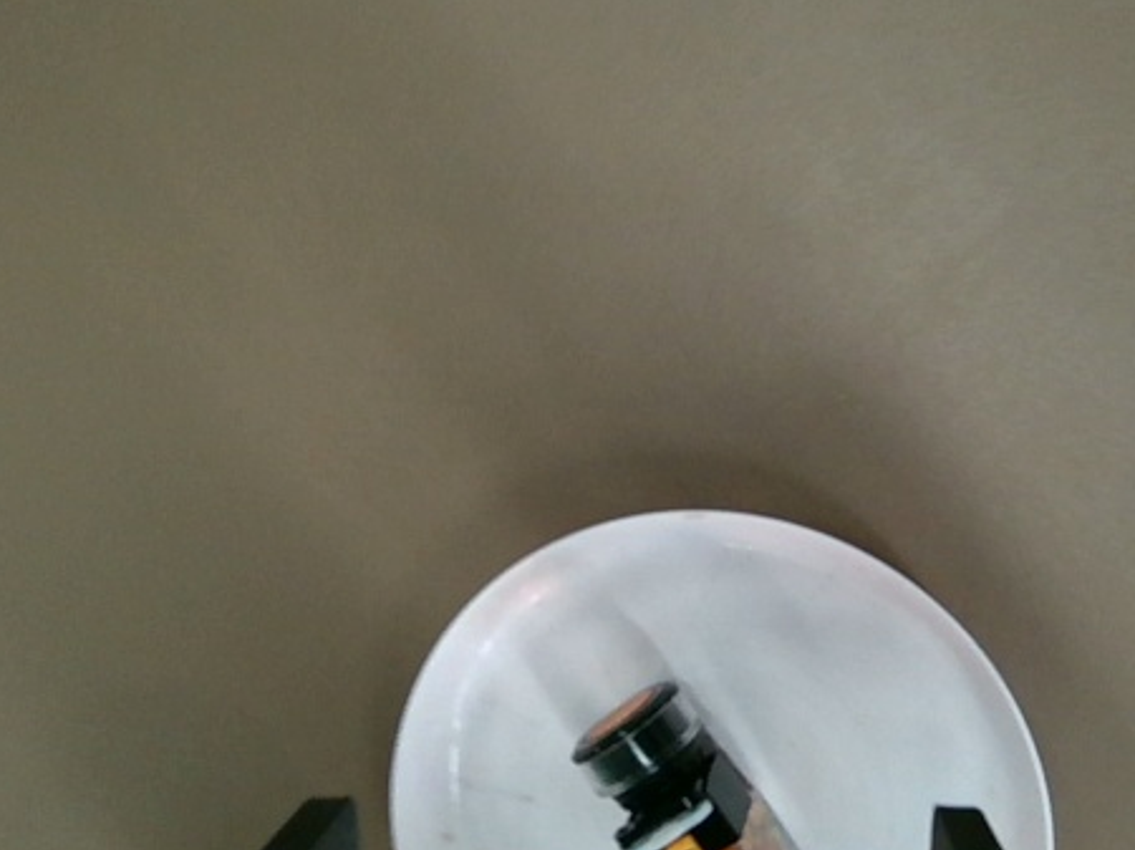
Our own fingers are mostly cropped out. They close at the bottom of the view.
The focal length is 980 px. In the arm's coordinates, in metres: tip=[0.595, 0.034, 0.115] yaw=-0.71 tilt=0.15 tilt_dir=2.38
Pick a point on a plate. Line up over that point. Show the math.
Plate: at (831, 677)
Spot straight below the gripper: (734, 647)
Offset right in the image ≈ 0.026 m
Offset up in the image ≈ -0.008 m
Image right, in the arm's axes = (cos(yaw), sin(yaw)) = (cos(-0.71), sin(-0.71)) = (0.758, -0.652)
Image up, in the arm's axes = (-sin(yaw), cos(yaw)) = (0.652, 0.758)
Move = offset right · image right + offset up · image up = 0.026 · (0.758, -0.652) + (-0.008) · (0.652, 0.758) = (0.014, -0.023) m
New position = tip + move = (0.595, 0.034) + (0.014, -0.023) = (0.609, 0.011) m
Length of the move = √(0.014² + (-0.023)²) = 0.027 m
Lined up already (within 0.02 m)? 0.027 ≥ 0.02, so no
